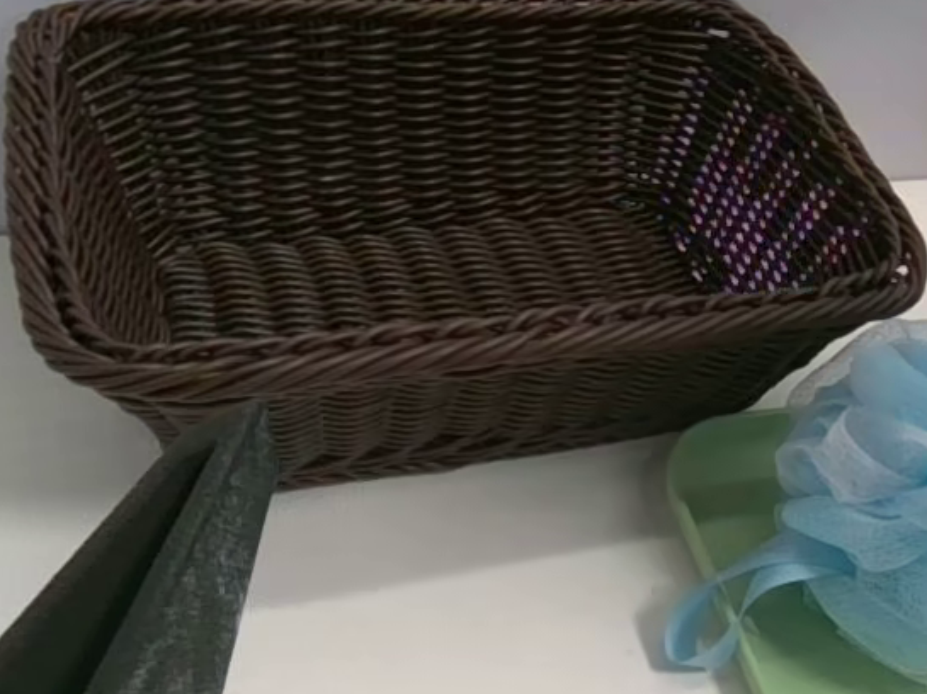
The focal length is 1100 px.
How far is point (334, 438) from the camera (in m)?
0.370
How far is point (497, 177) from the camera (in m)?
0.491
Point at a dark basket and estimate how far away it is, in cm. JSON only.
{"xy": [485, 221], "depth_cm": 49.9}
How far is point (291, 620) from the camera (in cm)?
36.6
